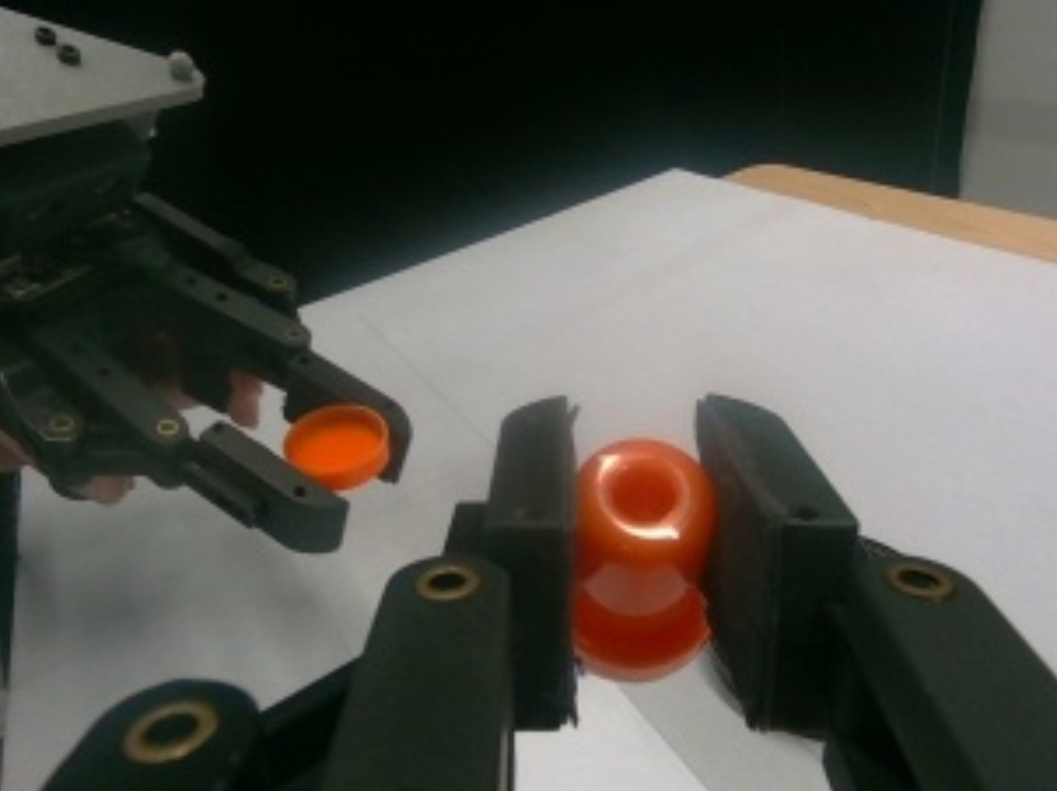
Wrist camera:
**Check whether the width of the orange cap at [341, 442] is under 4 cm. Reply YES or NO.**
YES.

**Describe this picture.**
Two black robotic grippers are over a white surface, the nearer one holding a shiny orange object and the other holding a round, shallow orange piece.

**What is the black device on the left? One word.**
Gripper

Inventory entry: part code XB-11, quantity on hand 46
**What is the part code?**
The part code is XB-11.

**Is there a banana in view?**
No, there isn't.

